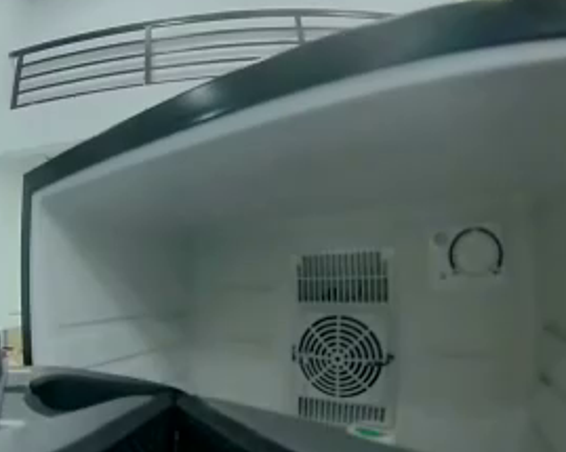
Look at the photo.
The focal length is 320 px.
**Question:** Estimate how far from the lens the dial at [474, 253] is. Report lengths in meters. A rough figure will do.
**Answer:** 0.27 meters

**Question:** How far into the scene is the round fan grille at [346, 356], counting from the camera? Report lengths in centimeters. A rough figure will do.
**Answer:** 29 centimeters

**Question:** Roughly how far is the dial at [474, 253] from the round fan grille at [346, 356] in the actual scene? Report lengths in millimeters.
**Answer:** 143 millimeters

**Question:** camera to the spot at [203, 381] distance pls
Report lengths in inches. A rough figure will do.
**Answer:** 14 inches

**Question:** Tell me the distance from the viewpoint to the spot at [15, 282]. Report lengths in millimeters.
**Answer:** 2542 millimeters

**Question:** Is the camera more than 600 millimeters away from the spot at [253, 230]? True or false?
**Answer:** false

